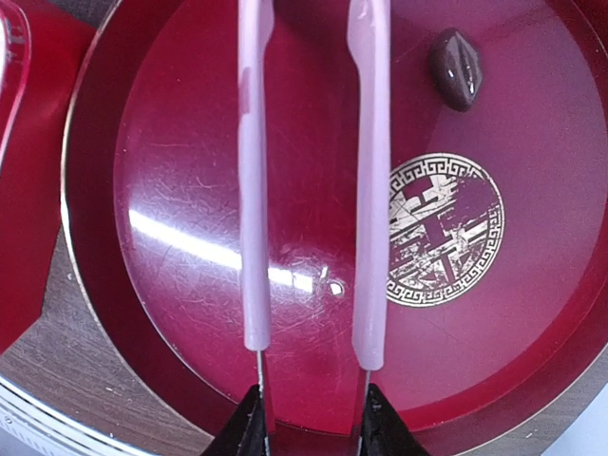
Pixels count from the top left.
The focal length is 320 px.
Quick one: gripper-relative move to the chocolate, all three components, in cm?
5.1 cm right, 9.7 cm up and 5.0 cm forward in the gripper frame.
